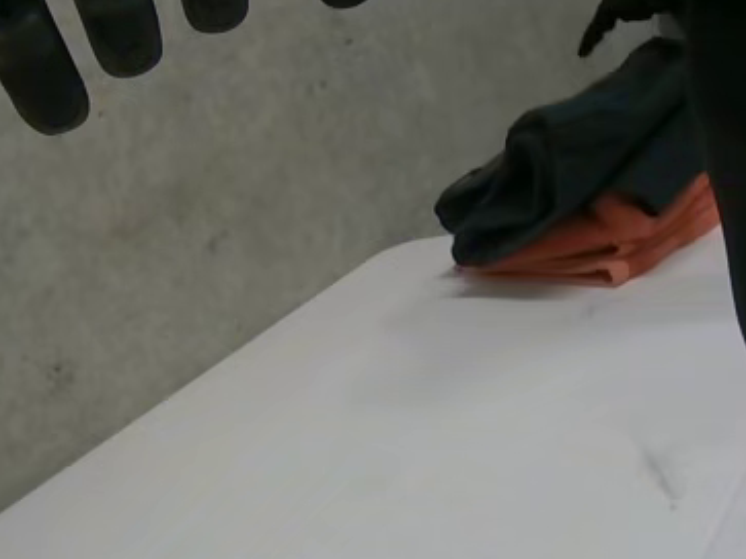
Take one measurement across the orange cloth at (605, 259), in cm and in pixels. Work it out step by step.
Actual size ≈ 5.9 cm
Edge pixels: (580, 214), (619, 284)
Size in pixels = √((619 − 580)² + (284 − 214)²) = 80 px
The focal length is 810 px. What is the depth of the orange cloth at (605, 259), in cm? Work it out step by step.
Distance from the camera = focal length × actual size / size in pixels = 810 × 5.9 / 80 = 59.7 cm
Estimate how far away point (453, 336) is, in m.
0.622
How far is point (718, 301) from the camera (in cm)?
51.2
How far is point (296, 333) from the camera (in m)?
0.791
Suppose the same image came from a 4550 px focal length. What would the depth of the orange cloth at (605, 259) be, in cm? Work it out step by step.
Distance from the camera = focal length × actual size / size in pixels = 4550 × 5.9 / 80 = 335.6 cm
